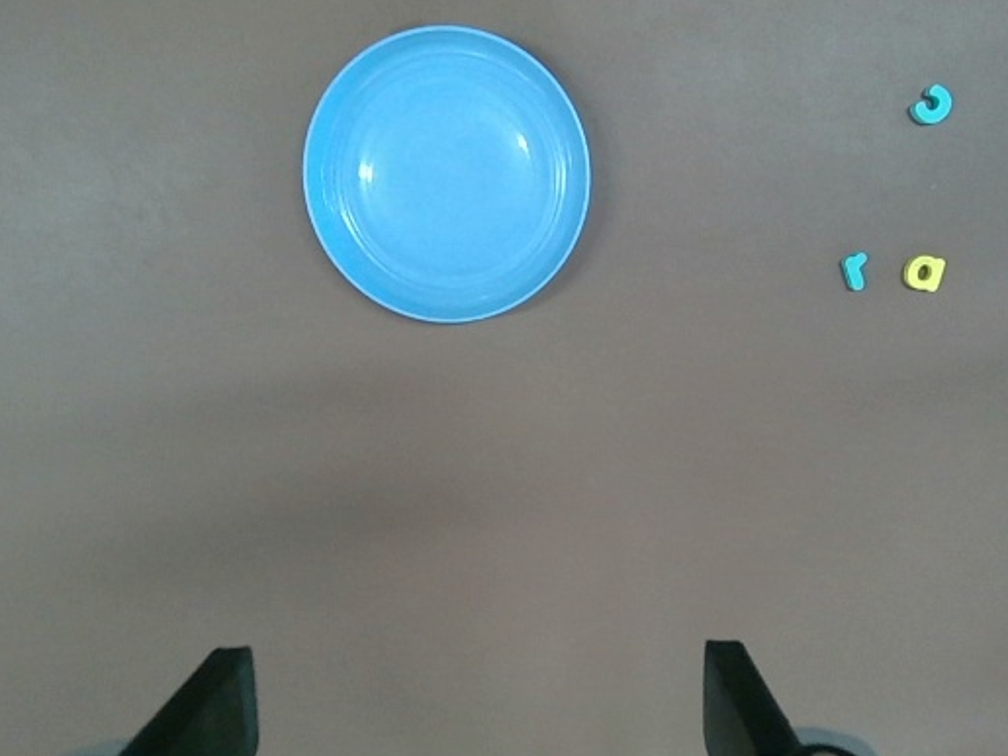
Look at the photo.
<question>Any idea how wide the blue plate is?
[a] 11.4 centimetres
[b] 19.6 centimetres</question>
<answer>b</answer>
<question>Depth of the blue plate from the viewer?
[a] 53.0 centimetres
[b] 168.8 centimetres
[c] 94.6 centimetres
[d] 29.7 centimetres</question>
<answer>a</answer>
